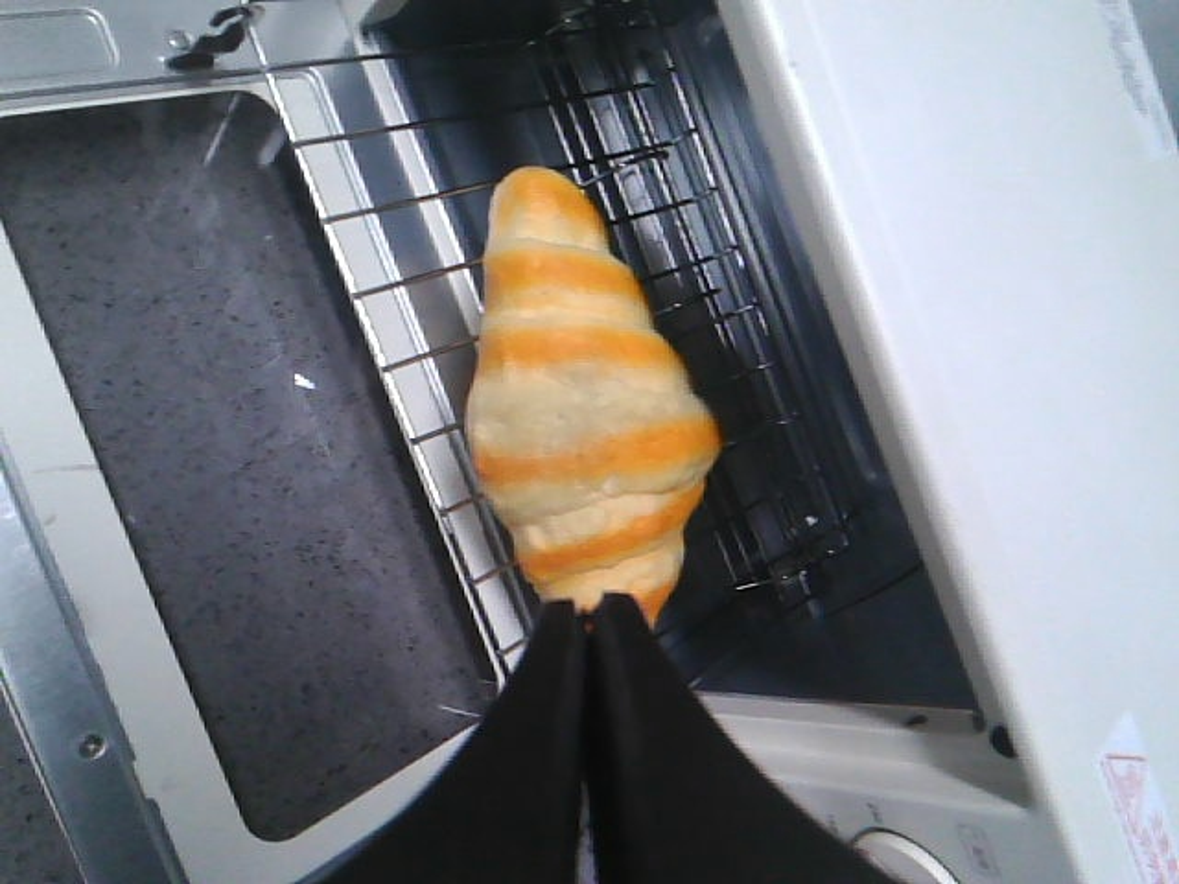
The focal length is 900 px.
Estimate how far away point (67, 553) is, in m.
0.241
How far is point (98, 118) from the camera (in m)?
0.291
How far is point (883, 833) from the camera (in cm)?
24.7
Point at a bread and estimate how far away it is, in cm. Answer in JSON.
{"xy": [595, 442], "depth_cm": 25.0}
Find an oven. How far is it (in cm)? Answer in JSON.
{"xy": [894, 220], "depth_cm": 21.3}
